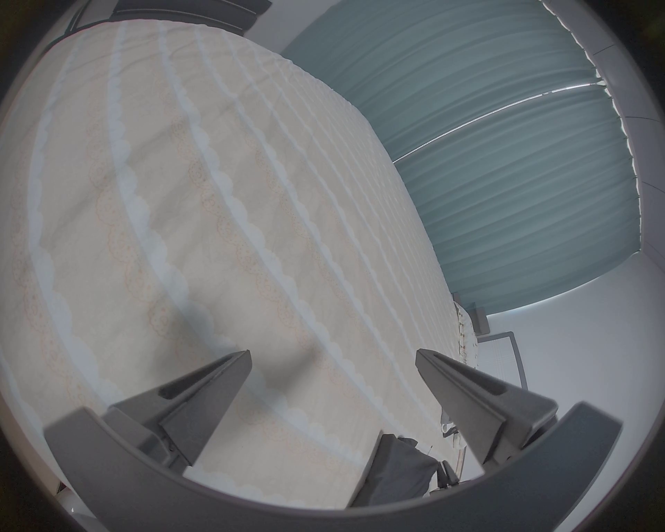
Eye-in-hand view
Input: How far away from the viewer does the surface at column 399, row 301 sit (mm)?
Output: I'd estimate 348 mm.
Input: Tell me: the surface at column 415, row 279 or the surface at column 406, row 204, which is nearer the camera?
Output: Closer: the surface at column 415, row 279
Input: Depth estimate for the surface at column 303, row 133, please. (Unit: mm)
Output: About 267 mm from the camera.
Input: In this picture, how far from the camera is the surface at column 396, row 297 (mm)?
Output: I'd estimate 340 mm.
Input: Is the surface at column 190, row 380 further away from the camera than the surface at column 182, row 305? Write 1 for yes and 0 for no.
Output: 0
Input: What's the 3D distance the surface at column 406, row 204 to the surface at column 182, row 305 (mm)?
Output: Best guess: 929 mm.
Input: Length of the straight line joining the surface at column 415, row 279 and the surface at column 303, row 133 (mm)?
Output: Around 460 mm.
